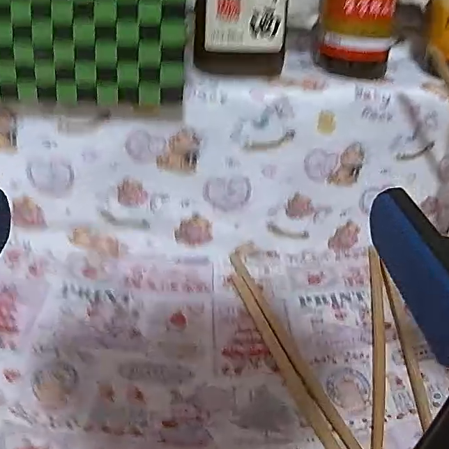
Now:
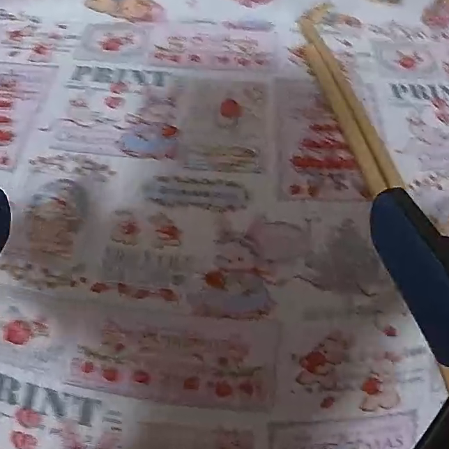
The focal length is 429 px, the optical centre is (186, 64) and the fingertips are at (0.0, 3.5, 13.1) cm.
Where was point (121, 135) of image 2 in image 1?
[99, 334]
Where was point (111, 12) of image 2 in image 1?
[88, 248]
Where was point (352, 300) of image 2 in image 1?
[268, 434]
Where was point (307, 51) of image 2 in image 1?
[233, 277]
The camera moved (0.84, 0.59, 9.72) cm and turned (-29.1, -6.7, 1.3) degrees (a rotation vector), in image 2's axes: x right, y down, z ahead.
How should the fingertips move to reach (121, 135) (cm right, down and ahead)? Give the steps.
Match in image 1: (99, 334)
Lens distortion: too large to triangulate
Depth ≈ 20.0 cm
Right of the camera = (x - centre x) · depth / focal length = (121 - 186) · 20.0 / 429 = -3.0 cm
Down from the camera = (y - centre y) · depth / focal length = (135 - 64) · 20.0 / 429 = 3.3 cm
From the fingertips = (right, down, depth) - fingertips = (-3.0, 3.3, 20.0) - (0.0, 3.5, 13.1) = (-3.0, -0.2, 6.9) cm
Between the fingers? no
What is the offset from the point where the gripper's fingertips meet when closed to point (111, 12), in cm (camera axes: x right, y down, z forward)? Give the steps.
Match in image 1: (88, 248)
Lens distortion: too large to triangulate
Depth ≈ 25.9 cm
Right of the camera = (x - centre x) · depth / focal length = (111 - 186) · 25.9 / 429 = -4.5 cm
Down from the camera = (y - centre y) · depth / focal length = (12 - 64) · 25.9 / 429 = -3.1 cm
From the fingertips = (right, down, depth) - fingertips = (-4.5, -3.1, 25.9) - (0.0, 3.5, 13.1) = (-4.5, -6.6, 12.8) cm
Between the fingers? no
